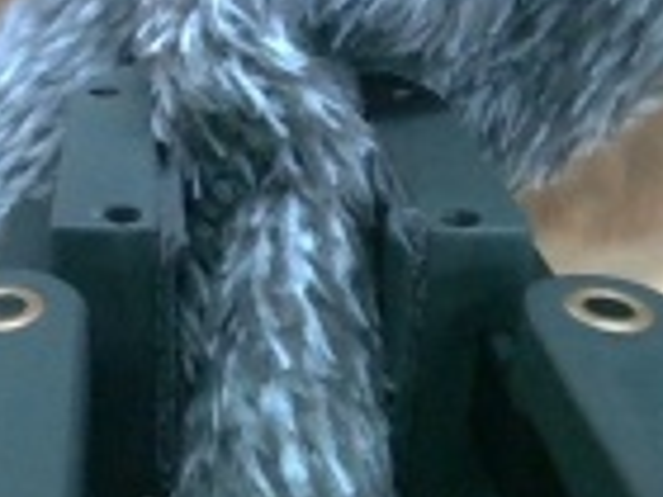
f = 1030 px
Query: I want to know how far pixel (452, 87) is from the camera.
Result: Approximately 10.9 cm.
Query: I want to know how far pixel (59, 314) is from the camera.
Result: Approximately 7.4 cm.
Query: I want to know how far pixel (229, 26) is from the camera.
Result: Approximately 9.2 cm.
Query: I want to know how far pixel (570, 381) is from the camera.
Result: Approximately 7.2 cm.
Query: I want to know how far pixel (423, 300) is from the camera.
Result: Approximately 8.4 cm.
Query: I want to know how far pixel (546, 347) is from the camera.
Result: Approximately 7.5 cm.
